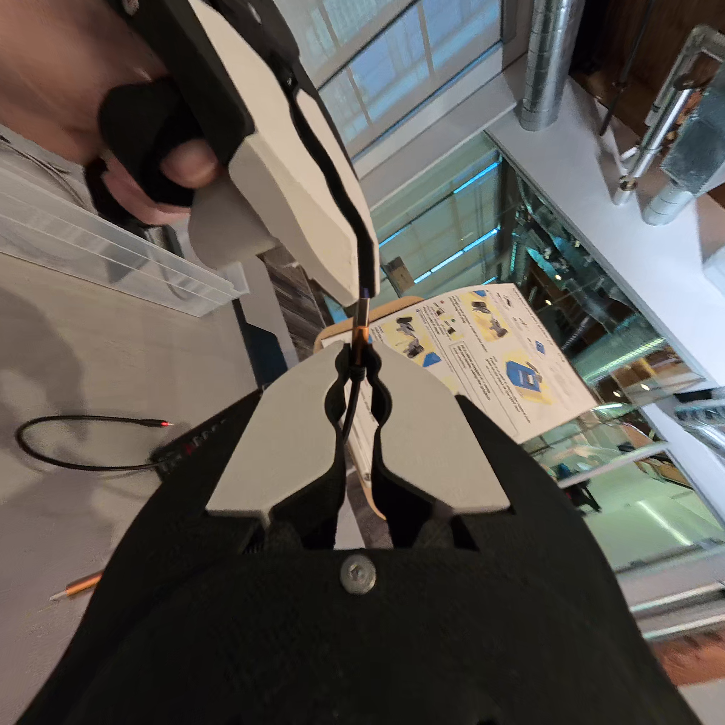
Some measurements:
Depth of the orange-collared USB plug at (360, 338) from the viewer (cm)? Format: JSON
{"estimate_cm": 12.8}

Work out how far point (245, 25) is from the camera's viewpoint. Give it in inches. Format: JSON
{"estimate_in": 4.1}

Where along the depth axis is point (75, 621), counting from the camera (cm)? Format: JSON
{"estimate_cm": 22.7}

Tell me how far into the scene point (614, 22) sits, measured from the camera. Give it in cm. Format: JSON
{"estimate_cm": 243.4}

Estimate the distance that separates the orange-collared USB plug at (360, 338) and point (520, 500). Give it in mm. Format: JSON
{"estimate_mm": 82}

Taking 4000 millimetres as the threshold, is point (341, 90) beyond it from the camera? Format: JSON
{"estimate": false}

